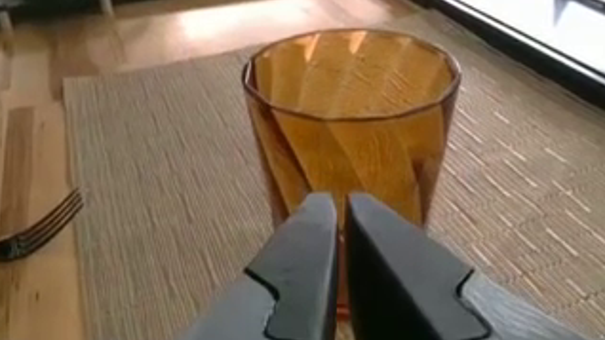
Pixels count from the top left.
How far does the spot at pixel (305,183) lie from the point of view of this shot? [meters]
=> About 0.24 m.
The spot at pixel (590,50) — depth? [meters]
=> 2.39 m from the camera.
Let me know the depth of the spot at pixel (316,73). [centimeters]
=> The depth is 28 cm.
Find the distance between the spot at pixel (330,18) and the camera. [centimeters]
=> It's about 62 cm away.
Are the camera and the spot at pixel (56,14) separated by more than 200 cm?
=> No.
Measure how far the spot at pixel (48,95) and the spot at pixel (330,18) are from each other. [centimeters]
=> Estimated: 28 cm.
